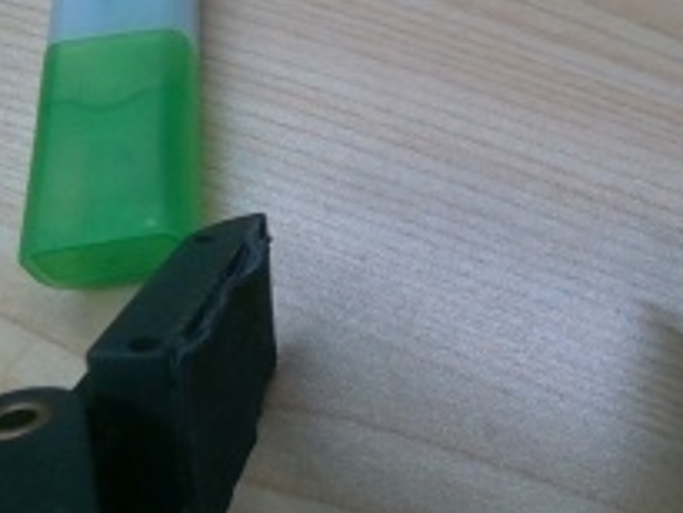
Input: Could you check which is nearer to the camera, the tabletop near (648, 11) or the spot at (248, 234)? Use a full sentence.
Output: Between the spot at (248, 234) and the tabletop near (648, 11), the nearer to the camera turns out to be the spot at (248, 234).
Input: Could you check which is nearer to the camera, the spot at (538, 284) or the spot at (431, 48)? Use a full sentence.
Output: Between the spot at (431, 48) and the spot at (538, 284), the nearer to the camera turns out to be the spot at (538, 284).
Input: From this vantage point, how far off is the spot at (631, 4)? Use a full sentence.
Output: The distance from the camera to the spot at (631, 4) comes out to 136 mm.
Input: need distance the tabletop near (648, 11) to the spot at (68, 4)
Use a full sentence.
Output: The vector from the tabletop near (648, 11) to the spot at (68, 4) has a length of 108 mm.
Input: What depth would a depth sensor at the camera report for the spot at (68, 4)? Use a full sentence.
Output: In this image, the depth of the spot at (68, 4) is roughly 127 mm.
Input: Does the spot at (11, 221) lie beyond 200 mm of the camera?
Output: nope
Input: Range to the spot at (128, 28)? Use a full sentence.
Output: From the viewpoint of this photo, the spot at (128, 28) is 122 mm away.
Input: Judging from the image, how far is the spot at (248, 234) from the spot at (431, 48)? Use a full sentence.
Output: The 3D distance between the spot at (248, 234) and the spot at (431, 48) comes to 68 mm.
